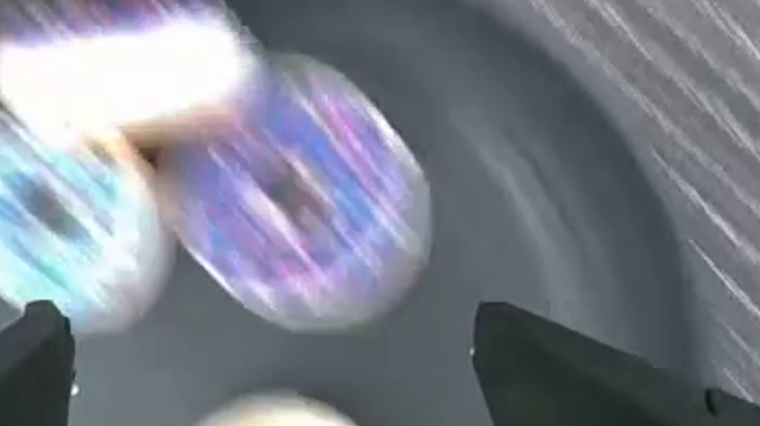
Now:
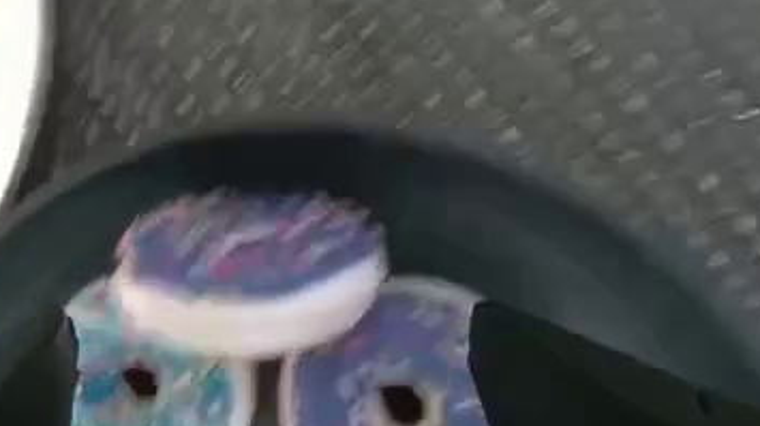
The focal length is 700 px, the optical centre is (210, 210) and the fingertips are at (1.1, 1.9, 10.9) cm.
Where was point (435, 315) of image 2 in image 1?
[314, 100]
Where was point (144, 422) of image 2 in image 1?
[57, 244]
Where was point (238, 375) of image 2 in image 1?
[122, 166]
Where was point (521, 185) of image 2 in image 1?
out of view
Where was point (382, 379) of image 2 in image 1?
[275, 175]
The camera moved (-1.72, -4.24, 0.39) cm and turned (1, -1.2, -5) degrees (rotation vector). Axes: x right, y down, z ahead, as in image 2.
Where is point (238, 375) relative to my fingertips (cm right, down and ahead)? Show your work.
In image 1: (122, 166)
Lens distortion: small
With the camera's turn undone = (122, 166) rotated by (-1, 1.2, 5) degrees = (141, 171)
Disparity in y = 171 - 375 = -204 px
Pixels from centre = 171 - 210 = -39 px
Depth = (focal length · move down - pixels from centre · move ahead) / disparity = (700 · (-4.24) - (-39) · 0.39) / (-204) = (-2968 - (-15.21)) / (-204) = -2952.79 / (-204) = 14.5 cm
Right of the camera = (x - centre x) · depth / focal length = (238 - 210) · 14.5 / 700 = 0.6 cm
Down from the camera = (y - centre y) · depth / focal length = (375 - 210) · 14.5 / 700 = 3.4 cm
Offset = (right, down, depth) - fingertips = (0.6, 3.4, 14.5) - (1.1, 1.9, 10.9) = (-0.5, 1.5, 3.6) cm
Between the fingers? no
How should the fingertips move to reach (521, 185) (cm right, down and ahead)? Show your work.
In image 1: out of view, so can't triangulate
Depth by eye ≈ 12.5 cm
Right of the camera = (x - centre x) · depth / focal length = (521 - 210) · 12.5 / 700 = 5.6 cm
Down from the camera = (y - centre y) · depth / focal length = (185 - 210) · 12.5 / 700 = -0.4 cm
Offset = (right, down, depth) - fingertips = (5.6, -0.4, 12.5) - (1.1, 1.9, 10.9) = (4.5, -2.3, 1.6) cm
Between the fingers? no
